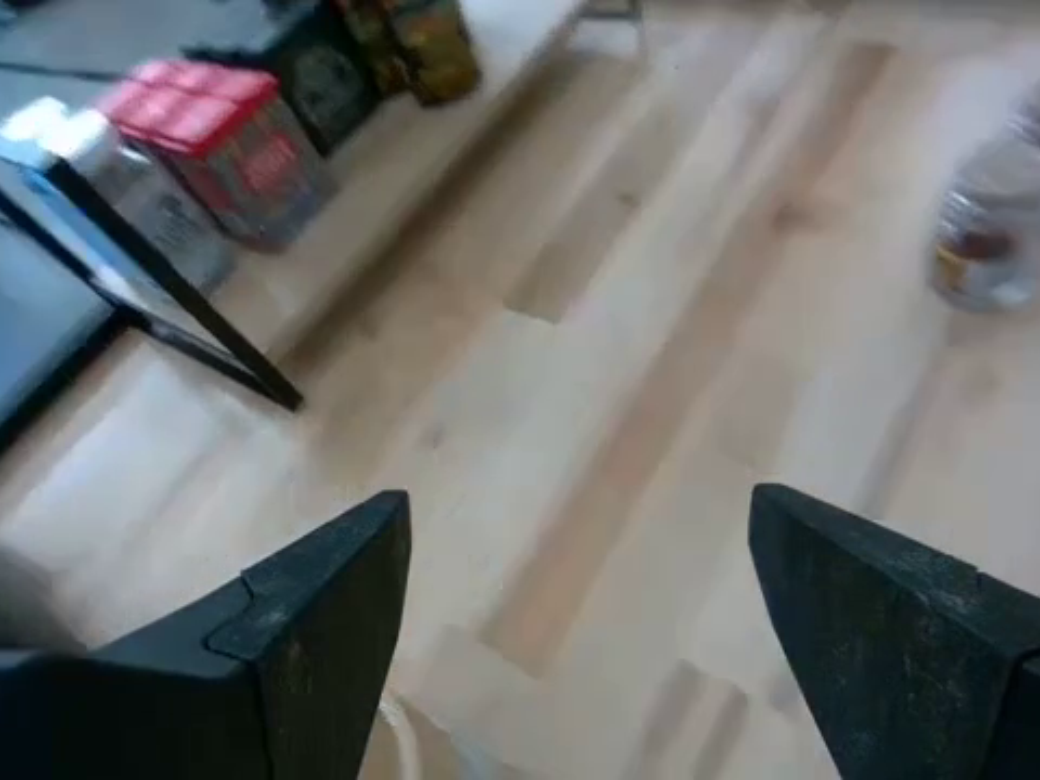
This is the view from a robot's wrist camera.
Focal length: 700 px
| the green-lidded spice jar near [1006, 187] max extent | 70 millimeters |
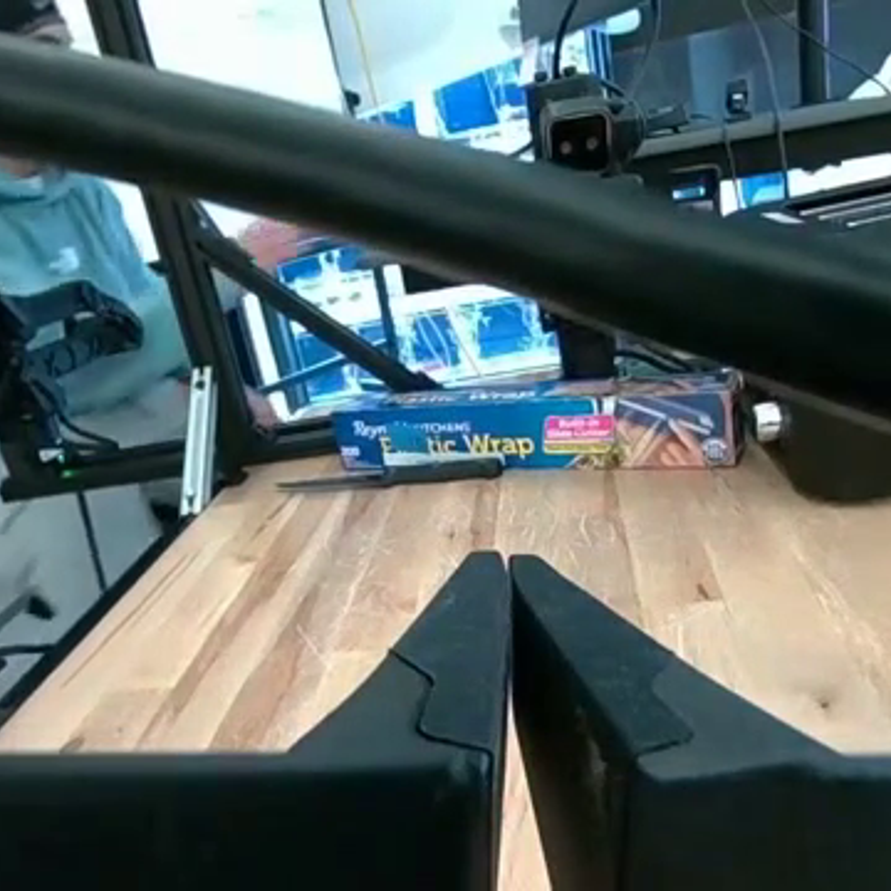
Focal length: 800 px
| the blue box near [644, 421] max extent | 342 millimeters |
